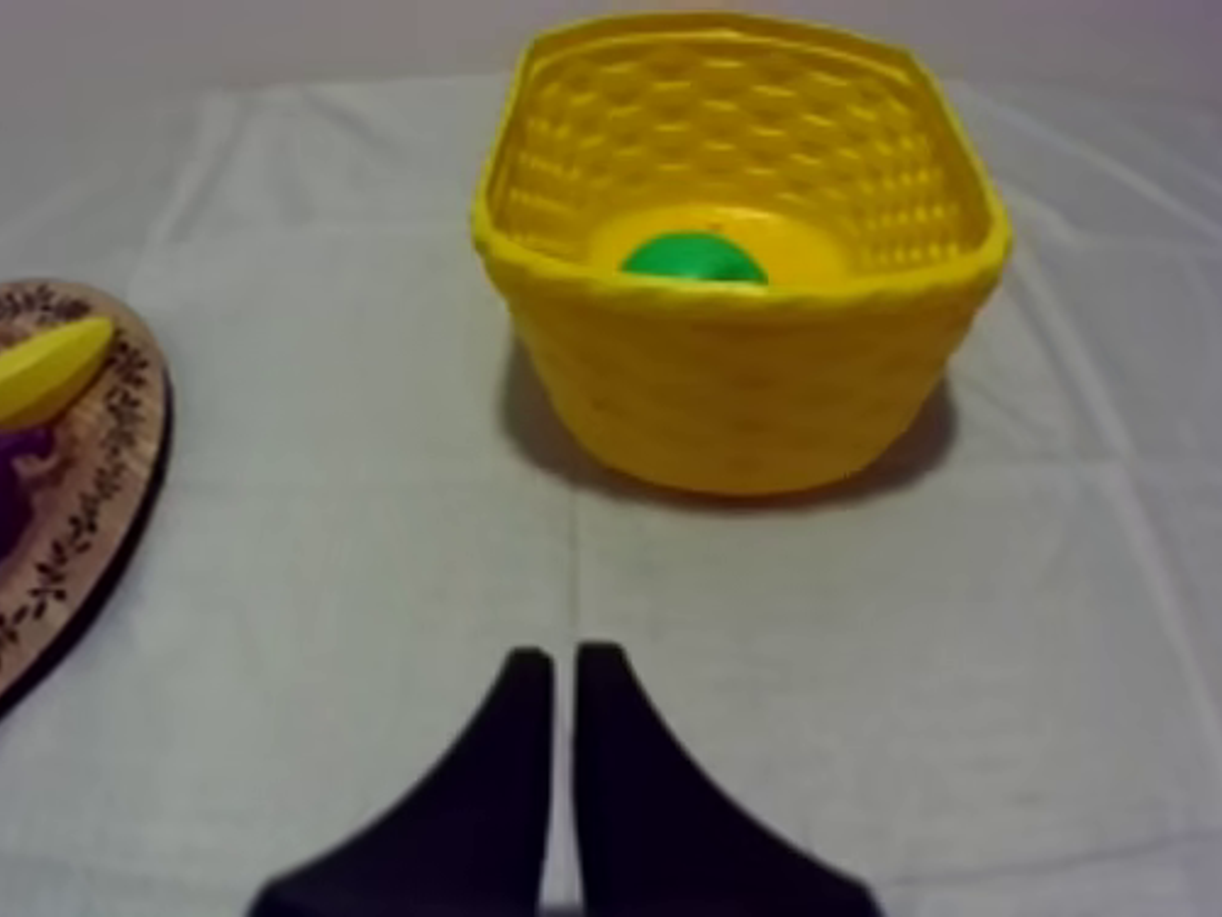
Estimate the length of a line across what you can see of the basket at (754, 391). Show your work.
Actual size ≈ 16.5 cm
Opposite edges: (473, 207), (986, 301)
Size in pixels = √((986 - 473)² + (301 - 207)²) = 522 px
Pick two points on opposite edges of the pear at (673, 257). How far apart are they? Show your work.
Actual size ≈ 4.7 cm
Opposite edges: (628, 257), (750, 257)
Size in pixels = 750 - 628 = 122 px
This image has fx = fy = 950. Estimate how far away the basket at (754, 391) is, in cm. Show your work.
Distance from the camera = focal length × actual size / size in pixels = 950 × 16.5 / 522 = 30.0 cm
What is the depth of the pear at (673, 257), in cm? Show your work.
Distance from the camera = focal length × actual size / size in pixels = 950 × 4.7 / 122 = 36.6 cm
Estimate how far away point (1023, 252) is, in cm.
44.5
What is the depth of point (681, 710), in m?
0.284
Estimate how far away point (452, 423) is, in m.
0.371
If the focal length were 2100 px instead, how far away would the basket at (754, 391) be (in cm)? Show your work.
Distance from the camera = focal length × actual size / size in pixels = 2100 × 16.5 / 522 = 66.4 cm
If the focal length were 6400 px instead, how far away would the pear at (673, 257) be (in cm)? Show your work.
Distance from the camera = focal length × actual size / size in pixels = 6400 × 4.7 / 122 = 246.6 cm
